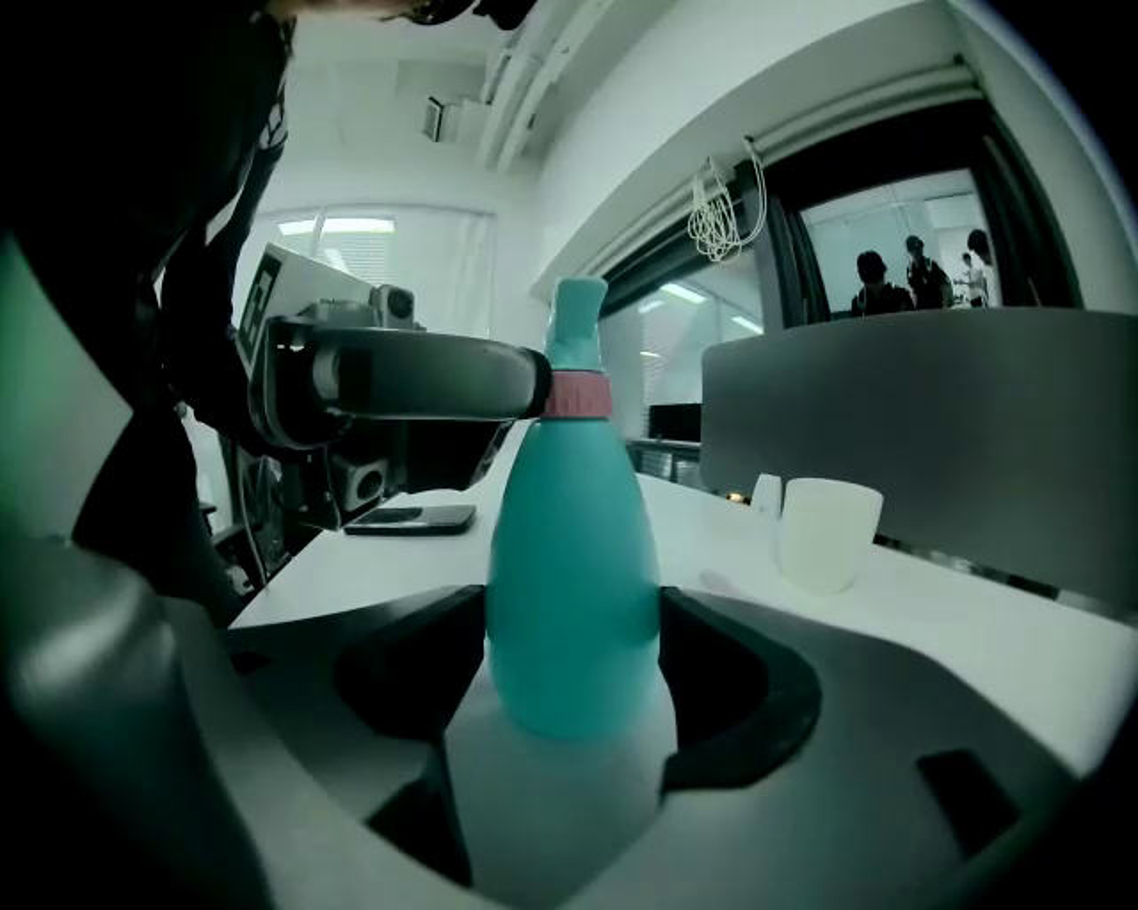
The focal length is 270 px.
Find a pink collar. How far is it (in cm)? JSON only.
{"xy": [575, 395], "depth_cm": 8.1}
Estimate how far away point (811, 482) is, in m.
0.19
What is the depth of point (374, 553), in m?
0.23
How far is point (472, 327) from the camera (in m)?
1.49
